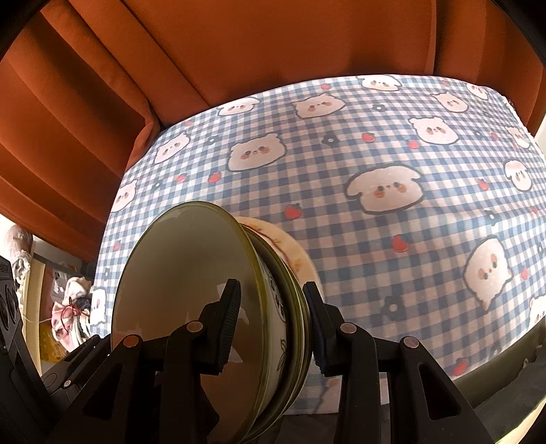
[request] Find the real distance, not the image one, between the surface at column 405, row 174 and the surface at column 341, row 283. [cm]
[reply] It comes to 18.3 cm.
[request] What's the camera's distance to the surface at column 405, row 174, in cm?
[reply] The surface at column 405, row 174 sits about 26.1 cm away.
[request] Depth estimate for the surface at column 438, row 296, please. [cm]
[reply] Estimated at 18.1 cm.
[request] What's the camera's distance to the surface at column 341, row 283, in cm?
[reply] 22.3 cm.
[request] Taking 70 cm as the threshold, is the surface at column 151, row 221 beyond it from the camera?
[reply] no
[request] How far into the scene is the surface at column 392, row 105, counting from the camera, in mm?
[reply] Maybe 332 mm.
